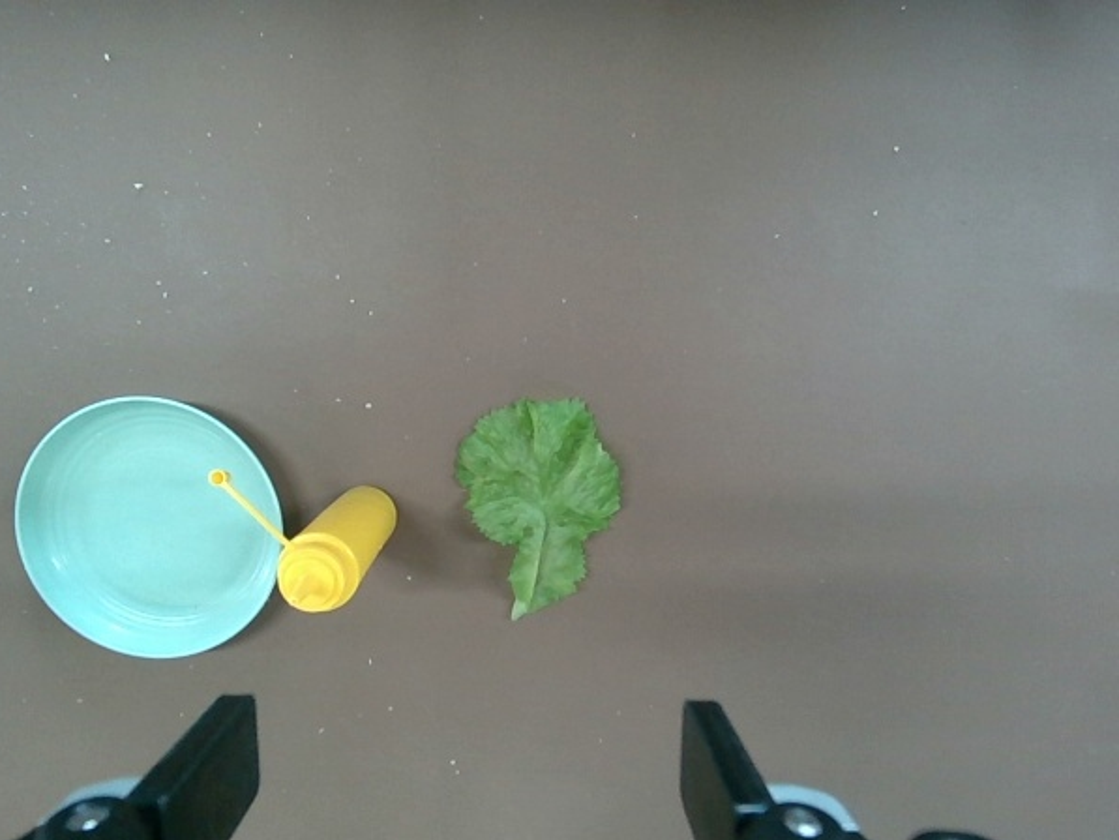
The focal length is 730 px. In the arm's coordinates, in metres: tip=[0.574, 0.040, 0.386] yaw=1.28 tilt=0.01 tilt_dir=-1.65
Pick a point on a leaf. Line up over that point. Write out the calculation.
Leaf: at (538, 473)
Going straight down, the gripper lands at: (510, 473)
Gap right in the image ~ 0.020 m
Gap up in the image ~ 0.000 m
Image right, in the arm's axes = (cos(yaw), sin(yaw)) = (cos(1.28), sin(1.28)) = (0.287, 0.958)
Image up, in the arm's axes = (-sin(yaw), cos(yaw)) = (-0.958, 0.287)
Move = gap right * image right + gap up * image up = 0.020 * (0.287, 0.958) + 0.000 * (-0.958, 0.287) = (0.006, 0.019) m
Target = tip + move = (0.574, 0.040) + (0.006, 0.019) = (0.580, 0.059) m
Length of the move = sqrt(0.006**2 + 0.019**2) = 0.01992 m
Lined up already (within 0.02 m)? 0.01992 < 0.02, so yes
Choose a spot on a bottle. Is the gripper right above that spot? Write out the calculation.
Bottle: at (325, 561)
Going straight down, the gripper lands at: (510, 473)
Gap right in the image ~ -0.101 m
Gap up in the image ~ -0.028 m
Image right, in the arm's axes = (cos(yaw), sin(yaw)) = (cos(1.28), sin(1.28)) = (0.287, 0.958)
Image up, in the arm's axes = (-sin(yaw), cos(yaw)) = (-0.958, 0.287)
Move = gap right * image right + gap up * image up = -0.101 * (0.287, 0.958) + (-0.028) * (-0.958, 0.287) = (-0.002, -0.105) m
Target = tip + move = (0.574, 0.040) + (-0.002, -0.105) = (0.572, -0.065) m
Length of the move = sqrt((-0.002)**2 + (-0.105)**2) = 0.105 m
Lined up (within 0.02 m)? 0.105 >= 0.02, so no
